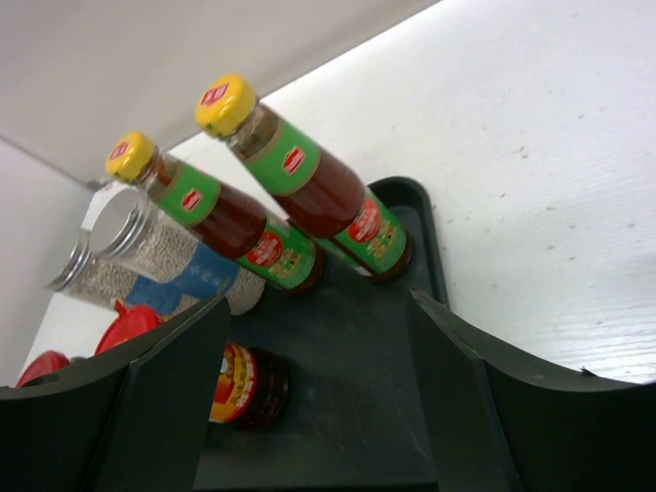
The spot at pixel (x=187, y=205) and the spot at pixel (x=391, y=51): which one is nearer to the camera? the spot at pixel (x=187, y=205)
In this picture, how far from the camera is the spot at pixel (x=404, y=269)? 31.8 cm
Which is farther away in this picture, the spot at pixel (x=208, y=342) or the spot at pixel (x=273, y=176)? the spot at pixel (x=273, y=176)
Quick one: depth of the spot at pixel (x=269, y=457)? 31.4 cm
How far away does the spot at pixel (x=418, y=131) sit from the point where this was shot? 37.7 cm
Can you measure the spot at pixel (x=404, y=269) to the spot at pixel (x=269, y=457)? 18.2 cm
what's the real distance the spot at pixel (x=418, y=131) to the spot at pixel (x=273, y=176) 20.3 cm
